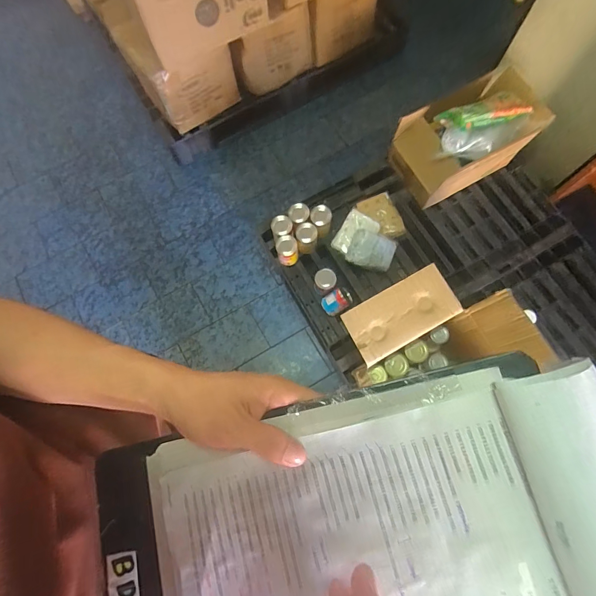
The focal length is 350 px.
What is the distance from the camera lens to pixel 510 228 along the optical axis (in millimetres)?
1295

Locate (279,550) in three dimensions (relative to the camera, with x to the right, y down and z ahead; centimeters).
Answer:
(-1.3, 17.9, 24.9)

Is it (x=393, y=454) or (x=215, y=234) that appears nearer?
(x=393, y=454)

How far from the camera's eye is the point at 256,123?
1.63 m

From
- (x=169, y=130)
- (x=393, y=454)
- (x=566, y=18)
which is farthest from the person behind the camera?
(x=169, y=130)

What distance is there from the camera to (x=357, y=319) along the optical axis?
90.8 centimetres

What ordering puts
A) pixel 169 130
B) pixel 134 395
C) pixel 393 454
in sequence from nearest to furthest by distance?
pixel 393 454 → pixel 134 395 → pixel 169 130

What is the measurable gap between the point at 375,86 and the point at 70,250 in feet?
5.27

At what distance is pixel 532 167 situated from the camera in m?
1.46

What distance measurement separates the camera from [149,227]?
155.3cm

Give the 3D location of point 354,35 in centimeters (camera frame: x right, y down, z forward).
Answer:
(23.6, -108.9, 145.5)

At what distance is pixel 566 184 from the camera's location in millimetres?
1245

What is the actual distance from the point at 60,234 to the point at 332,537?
1751mm

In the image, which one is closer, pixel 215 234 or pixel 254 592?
pixel 254 592

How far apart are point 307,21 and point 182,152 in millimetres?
716

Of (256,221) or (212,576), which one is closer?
(212,576)

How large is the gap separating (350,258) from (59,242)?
1.28 meters

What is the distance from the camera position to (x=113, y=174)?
1.65 metres

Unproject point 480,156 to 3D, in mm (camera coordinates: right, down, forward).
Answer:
(595, -460, 1142)

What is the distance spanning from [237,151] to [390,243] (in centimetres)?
87.5

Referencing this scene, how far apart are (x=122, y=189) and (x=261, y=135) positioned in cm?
68.0

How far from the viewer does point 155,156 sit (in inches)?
64.72

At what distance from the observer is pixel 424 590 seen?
223mm
